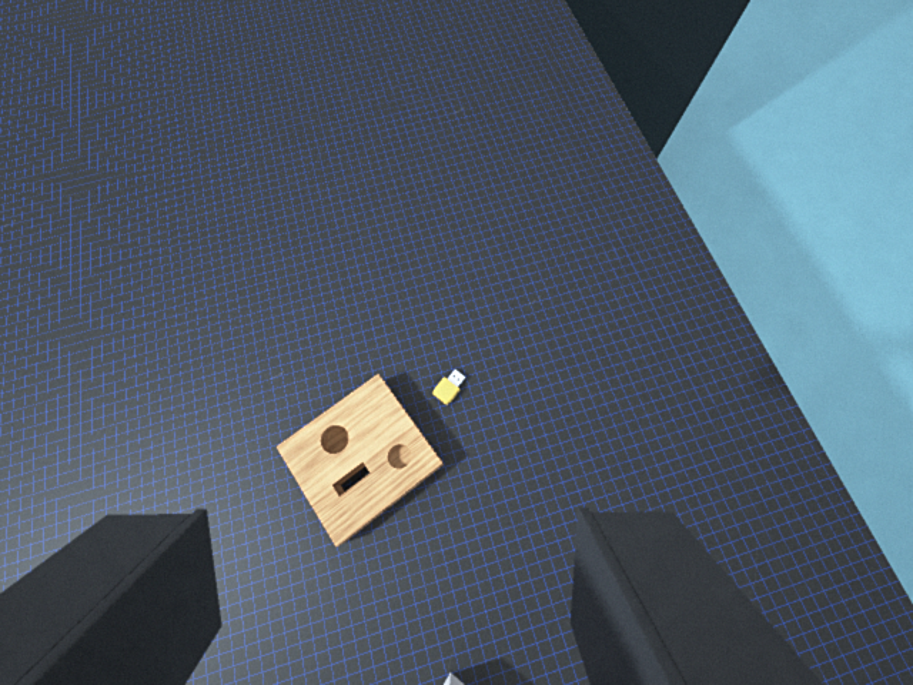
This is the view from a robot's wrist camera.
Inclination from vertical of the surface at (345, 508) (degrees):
90
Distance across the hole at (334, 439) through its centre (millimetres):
24
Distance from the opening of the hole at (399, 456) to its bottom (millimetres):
10
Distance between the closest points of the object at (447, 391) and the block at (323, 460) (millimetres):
29
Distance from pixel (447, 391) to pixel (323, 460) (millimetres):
120
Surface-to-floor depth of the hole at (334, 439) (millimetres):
20
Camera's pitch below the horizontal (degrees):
71
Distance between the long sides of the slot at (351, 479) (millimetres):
11
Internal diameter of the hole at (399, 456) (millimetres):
20
